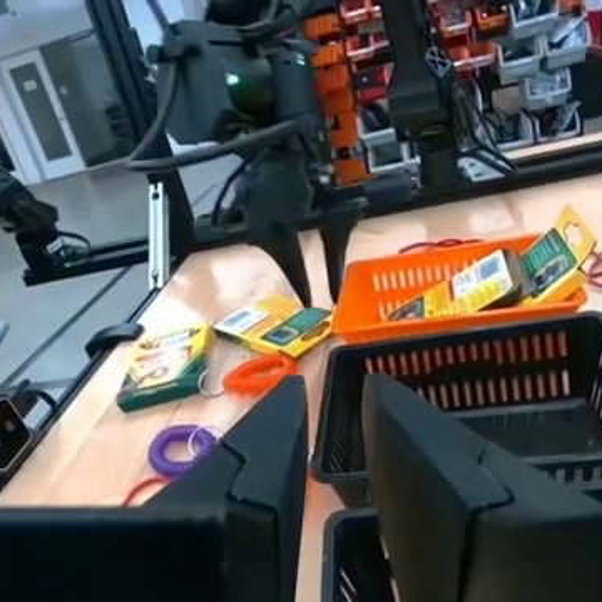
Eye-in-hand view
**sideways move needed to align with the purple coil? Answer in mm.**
left 80

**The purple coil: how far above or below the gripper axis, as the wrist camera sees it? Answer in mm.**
down 164

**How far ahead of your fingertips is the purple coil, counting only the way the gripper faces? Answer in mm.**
234

